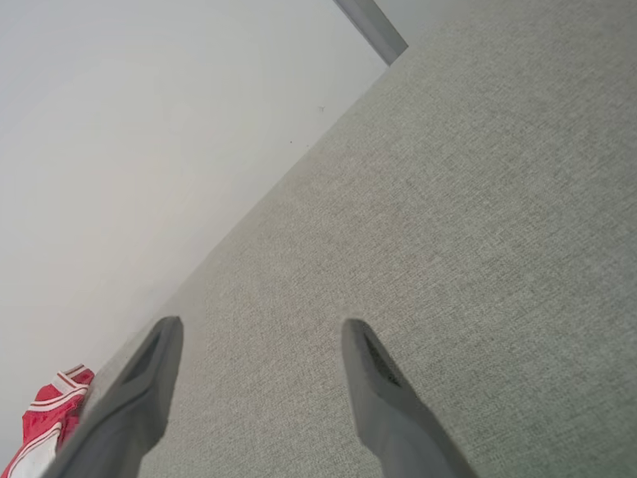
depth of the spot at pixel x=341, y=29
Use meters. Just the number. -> 0.559
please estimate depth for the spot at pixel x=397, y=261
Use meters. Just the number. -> 0.227
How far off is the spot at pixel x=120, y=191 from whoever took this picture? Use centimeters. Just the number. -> 58.5
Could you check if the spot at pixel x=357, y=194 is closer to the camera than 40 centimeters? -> Yes
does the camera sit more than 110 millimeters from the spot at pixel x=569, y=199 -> Yes
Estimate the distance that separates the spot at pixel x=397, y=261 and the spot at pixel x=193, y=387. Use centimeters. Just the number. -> 18.3
